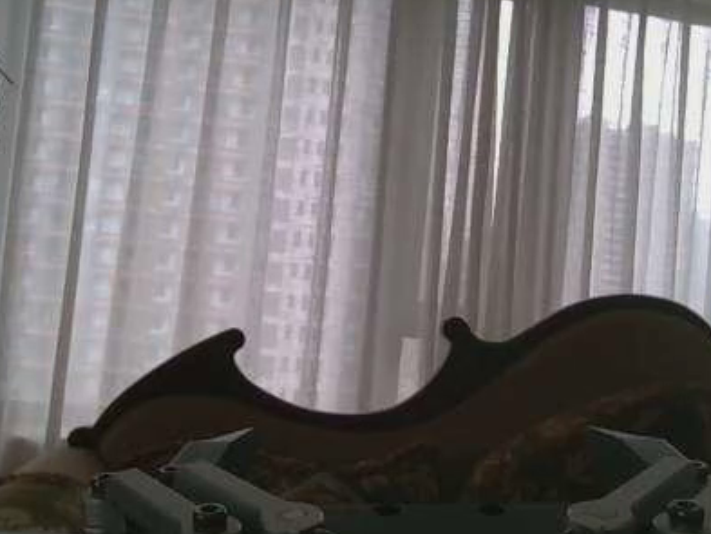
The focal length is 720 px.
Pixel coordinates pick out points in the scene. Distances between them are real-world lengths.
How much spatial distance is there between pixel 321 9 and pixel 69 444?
1.51 m

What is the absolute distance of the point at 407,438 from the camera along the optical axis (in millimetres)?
1634

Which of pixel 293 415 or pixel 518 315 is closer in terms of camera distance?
pixel 293 415

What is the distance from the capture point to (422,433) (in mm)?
1657

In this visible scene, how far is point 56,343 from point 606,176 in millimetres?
1870

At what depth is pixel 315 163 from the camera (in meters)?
2.29

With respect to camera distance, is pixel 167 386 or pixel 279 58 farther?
pixel 279 58

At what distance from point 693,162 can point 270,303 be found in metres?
1.57

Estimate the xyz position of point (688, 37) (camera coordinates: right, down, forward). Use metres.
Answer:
(1.194, -0.826, 2.503)

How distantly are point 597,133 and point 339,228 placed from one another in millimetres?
971

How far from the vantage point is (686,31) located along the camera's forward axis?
2503 millimetres

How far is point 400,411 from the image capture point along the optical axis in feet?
5.67

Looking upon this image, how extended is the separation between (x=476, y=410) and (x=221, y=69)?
4.341 ft

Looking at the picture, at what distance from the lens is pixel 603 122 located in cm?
244.9

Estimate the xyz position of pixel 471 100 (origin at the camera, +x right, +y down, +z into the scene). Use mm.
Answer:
(389, -559, 2380)

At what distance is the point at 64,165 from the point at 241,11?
72.9cm

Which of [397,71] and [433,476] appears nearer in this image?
[433,476]

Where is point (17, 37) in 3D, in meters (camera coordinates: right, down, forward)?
(-1.021, -0.695, 2.193)

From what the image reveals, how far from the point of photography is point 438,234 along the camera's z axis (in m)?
2.34

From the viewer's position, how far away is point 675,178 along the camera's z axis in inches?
97.27

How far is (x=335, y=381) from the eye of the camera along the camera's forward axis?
2.26m
